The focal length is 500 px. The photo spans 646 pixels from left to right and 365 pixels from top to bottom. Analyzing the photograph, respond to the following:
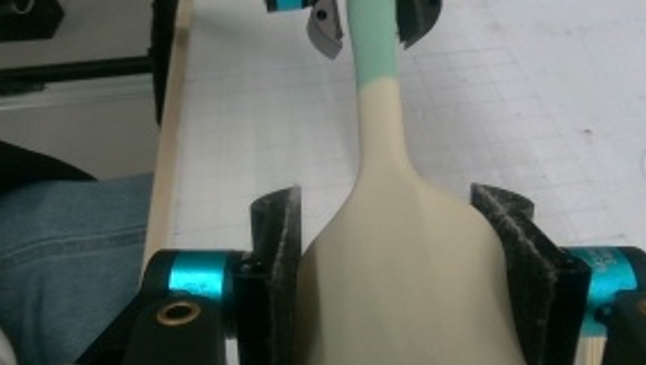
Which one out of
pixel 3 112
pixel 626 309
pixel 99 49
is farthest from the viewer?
pixel 99 49

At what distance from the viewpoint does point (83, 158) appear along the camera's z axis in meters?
1.23

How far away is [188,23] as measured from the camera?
42.2 centimetres

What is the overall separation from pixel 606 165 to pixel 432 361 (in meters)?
0.27

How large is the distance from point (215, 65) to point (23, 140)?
3.758ft

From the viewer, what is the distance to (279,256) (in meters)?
0.08

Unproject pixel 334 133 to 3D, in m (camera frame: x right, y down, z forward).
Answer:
(0.008, -0.031, 0.321)

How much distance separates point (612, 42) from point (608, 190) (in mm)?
158

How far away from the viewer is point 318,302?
8.2 cm

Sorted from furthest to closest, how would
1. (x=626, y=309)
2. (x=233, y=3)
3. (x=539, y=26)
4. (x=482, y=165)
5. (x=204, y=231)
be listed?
(x=233, y=3)
(x=539, y=26)
(x=482, y=165)
(x=204, y=231)
(x=626, y=309)

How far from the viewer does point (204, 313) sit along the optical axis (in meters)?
0.07

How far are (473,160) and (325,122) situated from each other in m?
0.10

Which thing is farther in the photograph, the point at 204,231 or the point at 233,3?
the point at 233,3

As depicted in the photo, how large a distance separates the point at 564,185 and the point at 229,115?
0.705 ft

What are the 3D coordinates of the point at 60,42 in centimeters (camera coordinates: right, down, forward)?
(-83.3, -44.5, 161.8)

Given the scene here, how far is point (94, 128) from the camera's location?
1310 millimetres

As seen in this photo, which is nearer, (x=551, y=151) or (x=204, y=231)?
(x=204, y=231)

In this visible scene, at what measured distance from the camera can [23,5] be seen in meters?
1.61

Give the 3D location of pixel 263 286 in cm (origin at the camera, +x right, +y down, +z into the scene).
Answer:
(-0.9, 1.6, 7.4)

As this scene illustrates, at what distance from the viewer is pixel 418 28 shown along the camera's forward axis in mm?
180

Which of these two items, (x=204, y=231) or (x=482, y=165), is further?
(x=482, y=165)

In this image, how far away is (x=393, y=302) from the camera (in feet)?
0.25
